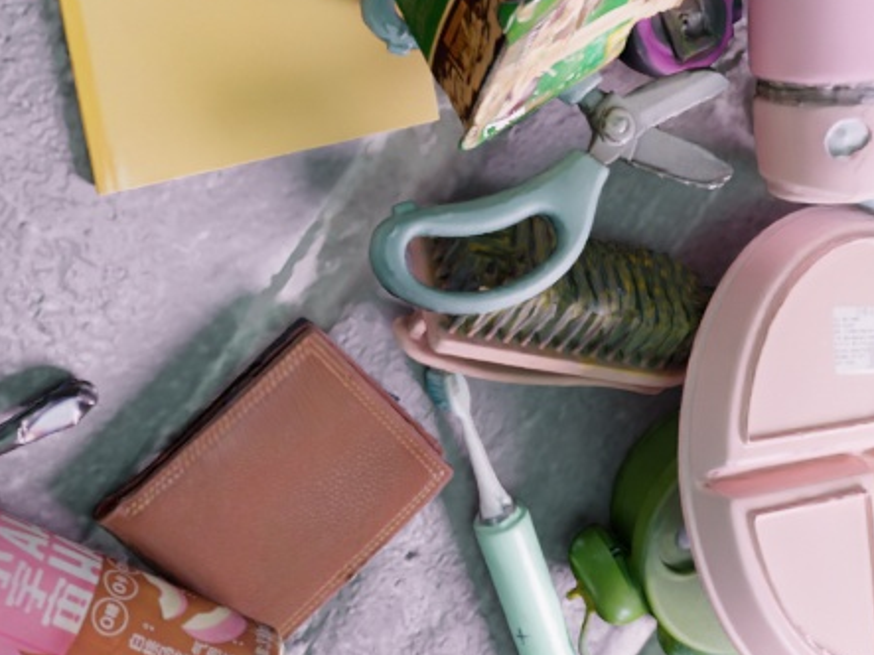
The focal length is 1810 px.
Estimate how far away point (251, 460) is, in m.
0.756
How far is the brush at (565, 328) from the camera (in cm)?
78.7
